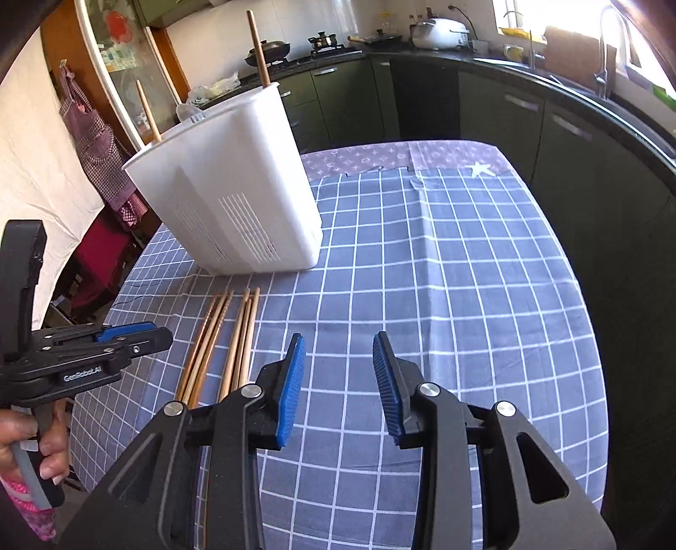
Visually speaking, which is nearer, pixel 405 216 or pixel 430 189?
pixel 405 216

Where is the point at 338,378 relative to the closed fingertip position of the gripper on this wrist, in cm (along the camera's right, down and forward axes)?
(0.1, 3.3, 4.5)

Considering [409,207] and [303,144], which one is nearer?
[409,207]

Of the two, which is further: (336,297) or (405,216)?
(405,216)

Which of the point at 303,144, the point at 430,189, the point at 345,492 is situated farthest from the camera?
the point at 303,144

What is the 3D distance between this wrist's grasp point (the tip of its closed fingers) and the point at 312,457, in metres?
0.08

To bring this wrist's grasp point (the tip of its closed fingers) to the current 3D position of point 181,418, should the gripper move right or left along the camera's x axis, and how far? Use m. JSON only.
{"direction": "left", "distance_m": 0.048}

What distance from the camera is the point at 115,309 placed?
0.964 ft

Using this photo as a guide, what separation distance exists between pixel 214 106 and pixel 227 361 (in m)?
0.22

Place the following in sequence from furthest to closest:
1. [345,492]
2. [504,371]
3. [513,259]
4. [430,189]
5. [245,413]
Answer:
[430,189], [513,259], [504,371], [345,492], [245,413]

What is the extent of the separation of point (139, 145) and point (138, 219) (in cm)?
43.4

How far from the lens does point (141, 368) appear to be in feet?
0.70

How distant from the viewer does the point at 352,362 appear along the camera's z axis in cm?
17.9

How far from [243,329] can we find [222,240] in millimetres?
81

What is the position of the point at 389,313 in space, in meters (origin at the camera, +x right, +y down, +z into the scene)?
(0.041, 0.026, 0.195)

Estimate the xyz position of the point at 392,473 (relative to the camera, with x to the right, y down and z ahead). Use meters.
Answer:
(0.035, 0.120, 0.125)

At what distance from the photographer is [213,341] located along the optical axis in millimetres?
212

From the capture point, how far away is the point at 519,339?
153 millimetres

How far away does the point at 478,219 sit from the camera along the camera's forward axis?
0.23m

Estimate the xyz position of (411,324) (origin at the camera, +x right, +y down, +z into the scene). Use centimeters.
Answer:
(5.5, 3.4, 18.5)

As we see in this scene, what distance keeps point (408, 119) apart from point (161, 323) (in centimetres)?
149.7

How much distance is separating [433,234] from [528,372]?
0.15 m

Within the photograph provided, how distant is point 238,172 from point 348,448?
195mm

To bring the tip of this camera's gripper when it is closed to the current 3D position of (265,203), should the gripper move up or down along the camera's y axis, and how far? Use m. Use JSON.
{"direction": "up", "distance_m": 0.091}

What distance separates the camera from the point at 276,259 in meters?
0.23

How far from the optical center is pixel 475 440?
0.205 ft

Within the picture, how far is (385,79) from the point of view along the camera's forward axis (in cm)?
120.3
